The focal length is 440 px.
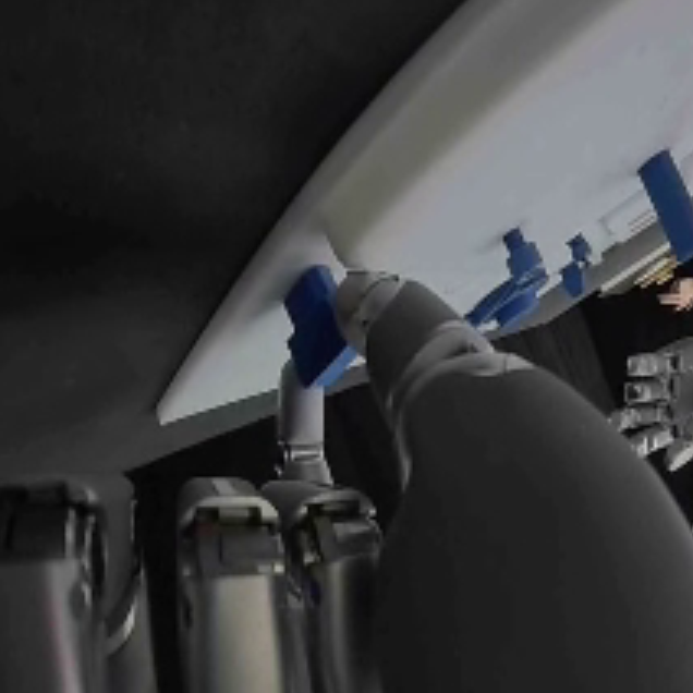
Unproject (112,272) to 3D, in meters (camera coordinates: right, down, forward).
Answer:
(-0.058, -0.016, 0.102)

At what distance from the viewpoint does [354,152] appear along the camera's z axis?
102 millimetres

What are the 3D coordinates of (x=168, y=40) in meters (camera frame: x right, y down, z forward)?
(-0.029, -0.040, 0.064)

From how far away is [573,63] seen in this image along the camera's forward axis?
75 mm

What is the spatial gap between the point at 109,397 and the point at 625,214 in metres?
0.302

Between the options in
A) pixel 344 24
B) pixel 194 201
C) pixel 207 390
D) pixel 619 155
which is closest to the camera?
pixel 344 24

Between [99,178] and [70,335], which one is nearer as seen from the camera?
[99,178]

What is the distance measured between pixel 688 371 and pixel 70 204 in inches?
20.90

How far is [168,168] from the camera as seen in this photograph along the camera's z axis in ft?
0.284

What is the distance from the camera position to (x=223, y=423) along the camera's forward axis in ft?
0.855

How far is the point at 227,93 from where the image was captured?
7.9 centimetres

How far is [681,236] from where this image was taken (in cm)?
14.4

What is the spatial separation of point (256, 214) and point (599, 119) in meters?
0.093

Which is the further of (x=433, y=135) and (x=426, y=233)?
(x=426, y=233)

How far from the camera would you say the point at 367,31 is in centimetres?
8.1

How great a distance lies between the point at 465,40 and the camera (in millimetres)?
82

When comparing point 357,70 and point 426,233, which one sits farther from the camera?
point 426,233

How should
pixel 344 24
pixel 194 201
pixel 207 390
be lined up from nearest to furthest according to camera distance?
1. pixel 344 24
2. pixel 194 201
3. pixel 207 390

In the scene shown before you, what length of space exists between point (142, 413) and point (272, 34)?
0.477 ft

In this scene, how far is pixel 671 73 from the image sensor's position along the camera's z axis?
9.4 cm

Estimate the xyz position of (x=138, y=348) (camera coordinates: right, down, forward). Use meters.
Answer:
(-0.068, -0.001, 0.136)

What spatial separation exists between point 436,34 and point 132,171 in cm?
6.6

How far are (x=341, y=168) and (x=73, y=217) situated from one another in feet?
0.199
